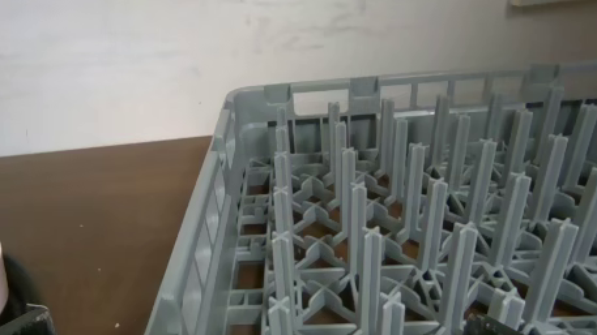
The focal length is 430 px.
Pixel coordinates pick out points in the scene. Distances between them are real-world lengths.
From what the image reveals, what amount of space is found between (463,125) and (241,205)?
0.222 meters

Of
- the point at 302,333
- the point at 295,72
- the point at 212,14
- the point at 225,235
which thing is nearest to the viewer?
the point at 302,333

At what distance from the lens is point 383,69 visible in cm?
59.8

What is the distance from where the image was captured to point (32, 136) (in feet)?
1.964

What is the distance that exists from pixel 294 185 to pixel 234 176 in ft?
0.267

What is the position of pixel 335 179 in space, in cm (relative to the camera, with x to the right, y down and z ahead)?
(3.5, 1.2, 42.8)

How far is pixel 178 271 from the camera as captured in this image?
0.213m

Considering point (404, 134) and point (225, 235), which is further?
point (404, 134)

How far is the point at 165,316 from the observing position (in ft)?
0.625

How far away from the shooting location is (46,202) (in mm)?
480

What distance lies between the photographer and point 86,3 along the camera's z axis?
1.713 feet

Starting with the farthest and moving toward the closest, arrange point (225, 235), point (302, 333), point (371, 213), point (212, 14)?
point (212, 14)
point (371, 213)
point (225, 235)
point (302, 333)

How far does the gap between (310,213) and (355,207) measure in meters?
0.094

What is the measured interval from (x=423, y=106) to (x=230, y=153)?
0.235 m

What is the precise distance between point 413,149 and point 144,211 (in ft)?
0.946

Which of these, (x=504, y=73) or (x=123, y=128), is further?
(x=123, y=128)

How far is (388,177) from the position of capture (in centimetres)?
47.6

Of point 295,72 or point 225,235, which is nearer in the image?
point 225,235

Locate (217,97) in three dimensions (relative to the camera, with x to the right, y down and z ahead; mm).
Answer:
(-116, -100, 596)

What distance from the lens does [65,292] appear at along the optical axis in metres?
0.347

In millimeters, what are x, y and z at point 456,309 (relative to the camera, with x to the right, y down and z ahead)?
(100, 91, 279)

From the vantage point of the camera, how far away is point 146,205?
46.6cm

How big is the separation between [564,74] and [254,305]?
40.1 centimetres
